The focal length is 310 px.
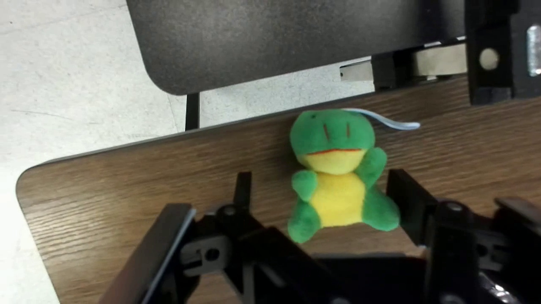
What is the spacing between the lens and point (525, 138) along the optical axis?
0.555 ft

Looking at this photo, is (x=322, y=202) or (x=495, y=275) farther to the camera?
(x=322, y=202)

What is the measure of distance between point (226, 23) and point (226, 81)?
0.027m

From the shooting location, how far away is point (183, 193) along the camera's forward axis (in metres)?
0.174

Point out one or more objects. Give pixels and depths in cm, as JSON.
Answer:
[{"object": "plush frog", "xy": [340, 199], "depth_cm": 13.9}]

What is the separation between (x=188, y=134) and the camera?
16.8 cm

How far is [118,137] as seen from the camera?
85.6cm

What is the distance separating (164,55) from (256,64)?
4.5 centimetres

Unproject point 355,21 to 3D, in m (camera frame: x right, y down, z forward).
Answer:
(0.041, -0.064, 0.150)

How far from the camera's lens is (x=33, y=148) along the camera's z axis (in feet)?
2.824

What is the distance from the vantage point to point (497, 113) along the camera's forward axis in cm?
16.6

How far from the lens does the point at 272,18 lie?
14.9 cm

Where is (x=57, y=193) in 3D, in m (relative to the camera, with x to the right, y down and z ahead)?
(-0.118, 0.023, 0.173)

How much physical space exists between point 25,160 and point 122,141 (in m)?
0.279

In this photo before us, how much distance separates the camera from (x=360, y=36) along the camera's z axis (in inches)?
5.98

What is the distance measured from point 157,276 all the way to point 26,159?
102.0 cm

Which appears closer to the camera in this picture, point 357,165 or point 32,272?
point 357,165
